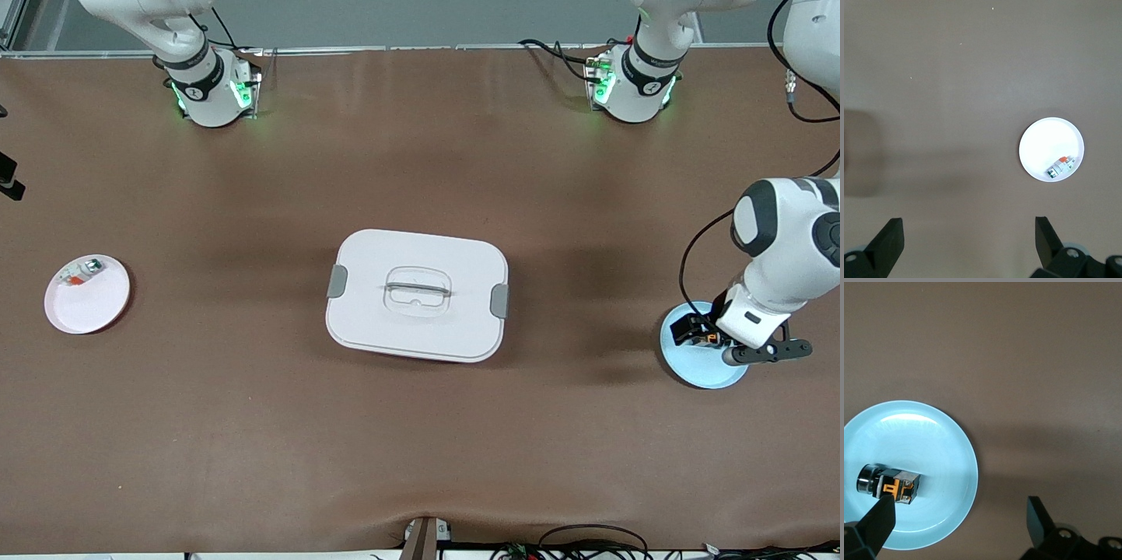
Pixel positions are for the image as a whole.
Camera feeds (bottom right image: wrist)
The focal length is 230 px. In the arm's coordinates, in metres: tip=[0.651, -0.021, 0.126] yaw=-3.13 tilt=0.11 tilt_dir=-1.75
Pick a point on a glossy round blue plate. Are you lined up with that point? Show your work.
Glossy round blue plate: pixel (939, 438)
Spot straight below the gripper: (965, 474)
Gap right in the image ≈ -0.032 m
Gap up in the image ≈ 0.045 m
Image right, in the arm's axes = (cos(yaw), sin(yaw)) = (cos(-3.13), sin(-3.13)) = (-1.000, -0.012)
Image up, in the arm's axes = (-sin(yaw), cos(yaw)) = (0.012, -1.000)
Move = gap right * image right + gap up * image up = -0.032 * (-1.000, -0.012) + 0.045 * (0.012, -1.000) = (0.033, -0.045) m
Target = tip + move = (0.651, -0.021) + (0.033, -0.045) = (0.684, -0.066) m
Length of the move = sqrt(0.033^2 + (-0.045)^2) = 0.056 m
Lined up (within 0.02 m)? 0.056 >= 0.02, so no
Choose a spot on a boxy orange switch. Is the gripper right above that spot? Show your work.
Boxy orange switch: pixel (893, 485)
Spot straight below the gripper: (965, 474)
Gap right in the image ≈ -0.083 m
Gap up in the image ≈ -0.005 m
Image right, in the arm's axes = (cos(yaw), sin(yaw)) = (cos(-3.13), sin(-3.13)) = (-1.000, -0.012)
Image up, in the arm's axes = (-sin(yaw), cos(yaw)) = (0.012, -1.000)
Move = gap right * image right + gap up * image up = -0.083 * (-1.000, -0.012) + (-0.005) * (0.012, -1.000) = (0.083, 0.006) m
Target = tip + move = (0.651, -0.021) + (0.083, 0.006) = (0.734, -0.015) m
Length of the move = sqrt(0.083^2 + 0.006^2) = 0.083 m
Lined up (within 0.02 m)? 0.083 >= 0.02, so no
